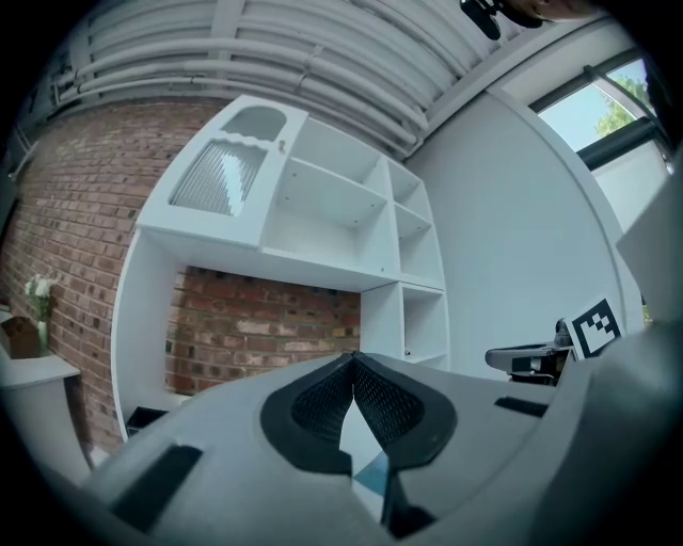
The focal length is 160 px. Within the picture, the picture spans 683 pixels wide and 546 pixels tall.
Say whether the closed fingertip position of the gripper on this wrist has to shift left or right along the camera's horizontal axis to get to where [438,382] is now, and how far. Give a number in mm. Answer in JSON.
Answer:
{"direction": "right", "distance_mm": 37}

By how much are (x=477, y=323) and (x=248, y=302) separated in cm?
109.1

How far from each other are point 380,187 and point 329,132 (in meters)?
0.332

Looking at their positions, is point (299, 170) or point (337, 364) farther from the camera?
point (299, 170)

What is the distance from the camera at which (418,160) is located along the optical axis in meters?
1.263

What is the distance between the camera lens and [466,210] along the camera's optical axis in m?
0.850

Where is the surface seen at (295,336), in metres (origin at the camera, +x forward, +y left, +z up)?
(0.577, 0.193, -0.244)

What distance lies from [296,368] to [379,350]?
1.620 feet

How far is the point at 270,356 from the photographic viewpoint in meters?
0.517

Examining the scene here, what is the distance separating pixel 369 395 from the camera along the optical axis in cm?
8.1

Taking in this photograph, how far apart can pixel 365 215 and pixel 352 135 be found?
3.281 ft

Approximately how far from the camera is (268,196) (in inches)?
13.12

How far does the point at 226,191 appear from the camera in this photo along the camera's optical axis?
0.294 metres

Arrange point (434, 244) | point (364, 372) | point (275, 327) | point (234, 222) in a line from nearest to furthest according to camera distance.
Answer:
point (364, 372), point (234, 222), point (275, 327), point (434, 244)

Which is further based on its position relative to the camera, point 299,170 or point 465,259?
point 465,259

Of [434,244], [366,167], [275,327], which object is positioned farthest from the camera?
[366,167]

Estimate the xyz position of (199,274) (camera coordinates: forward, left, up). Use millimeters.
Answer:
(465, 528, -7)

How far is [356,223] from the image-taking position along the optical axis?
28.64 inches

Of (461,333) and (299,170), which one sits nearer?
(299,170)

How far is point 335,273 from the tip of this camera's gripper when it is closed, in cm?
33.8

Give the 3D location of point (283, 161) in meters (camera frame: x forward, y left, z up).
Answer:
(0.377, 0.172, 0.307)

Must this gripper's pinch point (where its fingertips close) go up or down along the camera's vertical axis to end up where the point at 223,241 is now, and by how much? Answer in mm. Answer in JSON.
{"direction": "up", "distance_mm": 115}

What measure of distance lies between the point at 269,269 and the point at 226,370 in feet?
1.314

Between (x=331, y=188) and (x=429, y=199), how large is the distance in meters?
0.967

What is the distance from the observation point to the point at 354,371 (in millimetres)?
97

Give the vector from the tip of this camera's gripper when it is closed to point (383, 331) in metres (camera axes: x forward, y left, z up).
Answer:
(0.402, -0.118, -0.141)

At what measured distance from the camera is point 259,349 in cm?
50.6
